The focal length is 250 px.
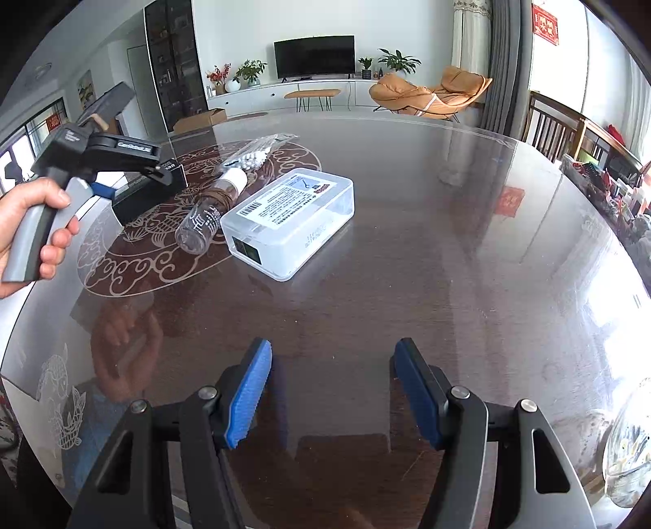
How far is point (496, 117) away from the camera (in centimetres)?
161.5

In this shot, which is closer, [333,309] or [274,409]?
[274,409]

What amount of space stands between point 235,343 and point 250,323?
0.045 ft

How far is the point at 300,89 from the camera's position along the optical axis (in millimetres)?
2119

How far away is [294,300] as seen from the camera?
139 millimetres

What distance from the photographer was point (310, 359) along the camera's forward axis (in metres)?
0.115

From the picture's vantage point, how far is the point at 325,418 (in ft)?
0.316

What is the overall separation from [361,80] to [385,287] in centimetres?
278.5

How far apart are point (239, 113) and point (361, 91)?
143.7 centimetres

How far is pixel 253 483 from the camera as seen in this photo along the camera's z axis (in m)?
0.076

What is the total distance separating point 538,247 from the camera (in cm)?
16.2

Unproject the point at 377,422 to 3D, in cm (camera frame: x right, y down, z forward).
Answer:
(2.2, 6.1, 9.4)

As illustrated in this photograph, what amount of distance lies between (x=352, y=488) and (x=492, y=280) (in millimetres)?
146

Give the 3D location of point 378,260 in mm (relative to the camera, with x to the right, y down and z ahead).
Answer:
(32, -12, 156)

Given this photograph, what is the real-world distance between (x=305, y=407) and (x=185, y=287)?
110mm

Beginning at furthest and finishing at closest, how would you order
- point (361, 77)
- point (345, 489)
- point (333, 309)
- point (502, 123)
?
point (361, 77), point (502, 123), point (333, 309), point (345, 489)

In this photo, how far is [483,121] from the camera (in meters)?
1.832

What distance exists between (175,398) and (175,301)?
66mm

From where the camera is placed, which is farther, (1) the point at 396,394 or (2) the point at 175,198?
(2) the point at 175,198

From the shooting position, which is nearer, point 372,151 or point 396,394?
point 396,394

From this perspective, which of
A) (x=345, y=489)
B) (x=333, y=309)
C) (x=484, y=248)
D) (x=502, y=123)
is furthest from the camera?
(x=502, y=123)

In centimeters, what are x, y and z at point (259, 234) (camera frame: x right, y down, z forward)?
(-3.7, -2.4, 13.2)

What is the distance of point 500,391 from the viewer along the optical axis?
3.71 inches
